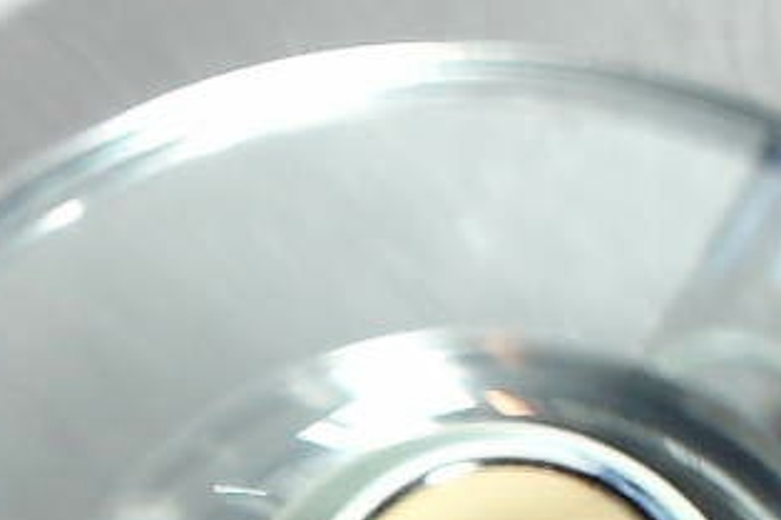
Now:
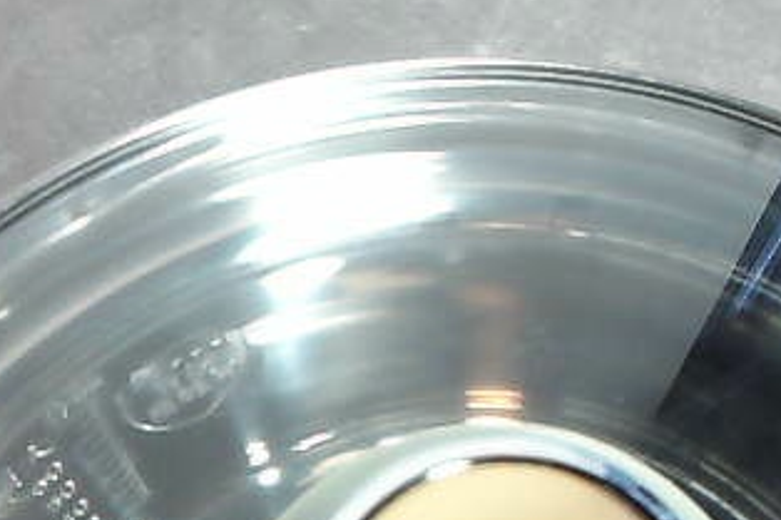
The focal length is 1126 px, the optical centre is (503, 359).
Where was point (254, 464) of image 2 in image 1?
out of view
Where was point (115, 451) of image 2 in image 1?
out of view
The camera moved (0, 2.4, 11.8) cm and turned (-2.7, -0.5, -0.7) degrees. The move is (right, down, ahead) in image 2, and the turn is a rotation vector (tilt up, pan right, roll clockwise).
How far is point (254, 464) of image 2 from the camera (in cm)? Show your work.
In image 1: out of view, so can't triangulate
Depth by eye ≈ 20.7 cm
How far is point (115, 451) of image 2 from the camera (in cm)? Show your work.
In image 1: out of view, so can't triangulate
Depth by eye ≈ 19.6 cm
